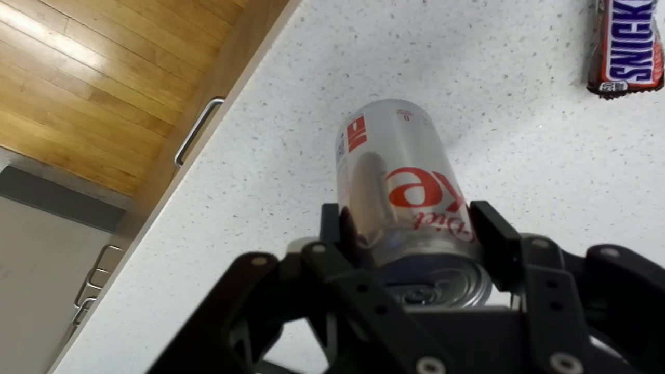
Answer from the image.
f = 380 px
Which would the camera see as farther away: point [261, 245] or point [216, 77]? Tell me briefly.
From the camera's viewpoint, the farther of point [261, 245] and point [216, 77] is point [216, 77].

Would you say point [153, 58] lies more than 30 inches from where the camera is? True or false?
true

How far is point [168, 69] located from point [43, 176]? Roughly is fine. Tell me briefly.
Going straight from point [168, 69] to point [43, 176] covers 26 inches.

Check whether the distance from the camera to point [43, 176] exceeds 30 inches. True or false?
true

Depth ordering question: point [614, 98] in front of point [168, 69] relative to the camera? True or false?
true

